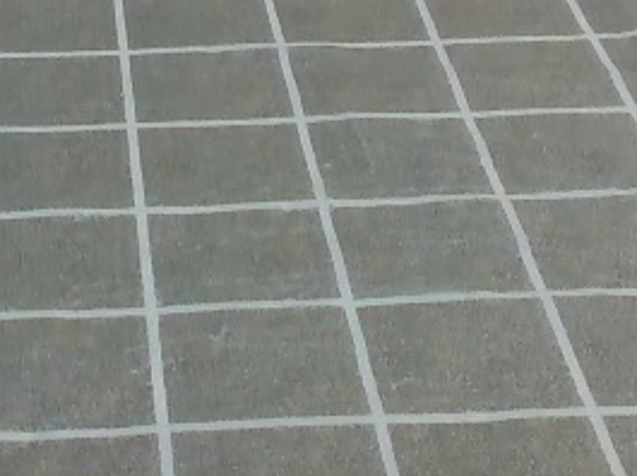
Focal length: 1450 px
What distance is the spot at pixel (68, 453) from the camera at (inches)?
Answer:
About 13 inches
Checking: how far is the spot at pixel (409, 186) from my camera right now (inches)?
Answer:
About 16 inches
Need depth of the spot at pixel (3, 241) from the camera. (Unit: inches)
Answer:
About 15 inches
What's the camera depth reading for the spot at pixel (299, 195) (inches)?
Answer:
About 16 inches
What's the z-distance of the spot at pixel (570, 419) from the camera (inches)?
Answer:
About 13 inches
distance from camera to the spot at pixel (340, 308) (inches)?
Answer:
About 14 inches
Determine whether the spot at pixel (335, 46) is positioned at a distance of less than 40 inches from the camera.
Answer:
Yep
